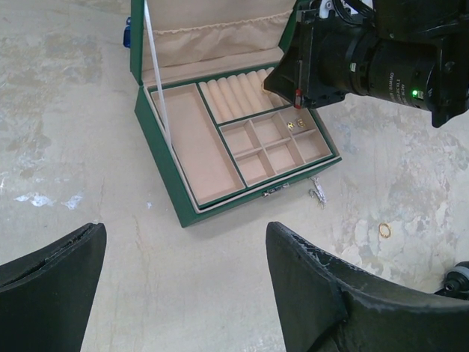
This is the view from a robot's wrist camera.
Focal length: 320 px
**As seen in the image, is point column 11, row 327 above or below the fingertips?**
below

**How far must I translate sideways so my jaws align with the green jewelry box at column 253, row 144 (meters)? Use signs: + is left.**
-0.075

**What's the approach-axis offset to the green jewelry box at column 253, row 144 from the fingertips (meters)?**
0.229

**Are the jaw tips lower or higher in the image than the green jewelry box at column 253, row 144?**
lower

